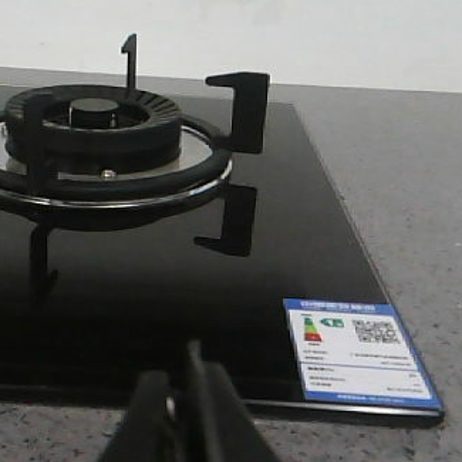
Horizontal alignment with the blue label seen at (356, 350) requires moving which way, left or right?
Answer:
right
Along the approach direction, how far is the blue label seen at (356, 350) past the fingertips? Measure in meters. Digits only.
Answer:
0.135
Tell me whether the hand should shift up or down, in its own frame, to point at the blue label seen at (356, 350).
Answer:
down
